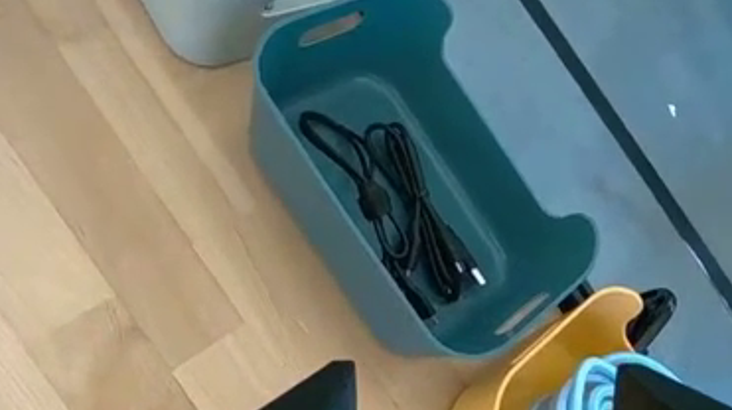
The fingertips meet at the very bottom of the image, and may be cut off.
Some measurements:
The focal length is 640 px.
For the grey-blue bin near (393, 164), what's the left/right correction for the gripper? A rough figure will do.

The horizontal offset in the image from the tool tip to the grey-blue bin near (393, 164) is 4 centimetres left.

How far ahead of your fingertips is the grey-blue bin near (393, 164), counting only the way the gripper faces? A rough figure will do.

The forward offset of the grey-blue bin near (393, 164) from the gripper's fingertips along the tool axis is 32 centimetres.

